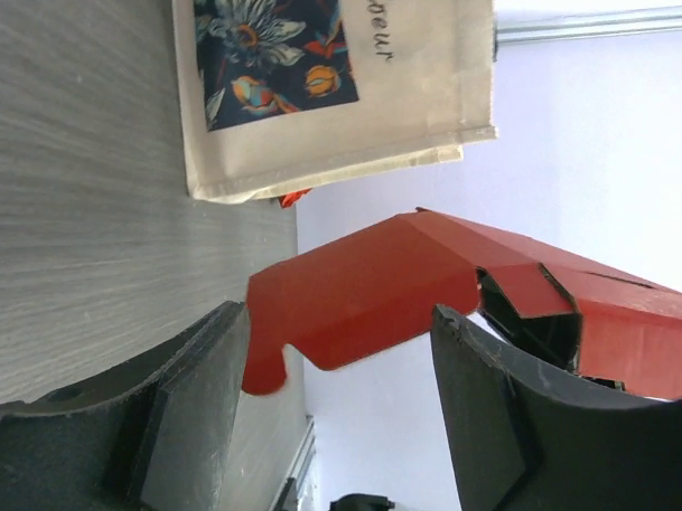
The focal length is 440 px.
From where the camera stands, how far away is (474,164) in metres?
0.820

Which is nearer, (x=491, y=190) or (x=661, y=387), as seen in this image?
(x=661, y=387)

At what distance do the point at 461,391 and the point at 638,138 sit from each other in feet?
2.885

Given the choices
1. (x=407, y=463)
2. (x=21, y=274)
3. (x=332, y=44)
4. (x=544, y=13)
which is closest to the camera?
(x=21, y=274)

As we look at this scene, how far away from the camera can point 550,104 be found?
799 millimetres

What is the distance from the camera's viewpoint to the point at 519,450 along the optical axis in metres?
0.073

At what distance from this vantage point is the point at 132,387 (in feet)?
0.249

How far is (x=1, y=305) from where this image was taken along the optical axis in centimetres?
19.1

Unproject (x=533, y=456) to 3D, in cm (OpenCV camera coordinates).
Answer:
(3.0, 3.2, 6.8)

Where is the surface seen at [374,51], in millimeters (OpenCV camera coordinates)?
(25, -150, 323)

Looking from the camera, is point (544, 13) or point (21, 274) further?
point (544, 13)

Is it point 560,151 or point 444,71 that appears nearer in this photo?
point 444,71

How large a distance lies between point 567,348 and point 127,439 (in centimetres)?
29.6

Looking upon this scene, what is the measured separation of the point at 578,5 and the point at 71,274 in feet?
2.783

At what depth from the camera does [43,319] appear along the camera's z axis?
0.702 ft

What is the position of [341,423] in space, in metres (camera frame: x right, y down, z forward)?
(0.000, 0.338, 0.881)

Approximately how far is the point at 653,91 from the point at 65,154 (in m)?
0.923

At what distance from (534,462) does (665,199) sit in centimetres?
91.3

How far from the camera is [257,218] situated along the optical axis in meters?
0.571

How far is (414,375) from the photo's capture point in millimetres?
855

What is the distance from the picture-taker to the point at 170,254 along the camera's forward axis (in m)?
0.342

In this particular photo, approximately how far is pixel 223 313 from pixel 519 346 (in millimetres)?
274

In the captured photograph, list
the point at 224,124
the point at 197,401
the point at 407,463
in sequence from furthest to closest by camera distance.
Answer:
the point at 407,463 → the point at 224,124 → the point at 197,401
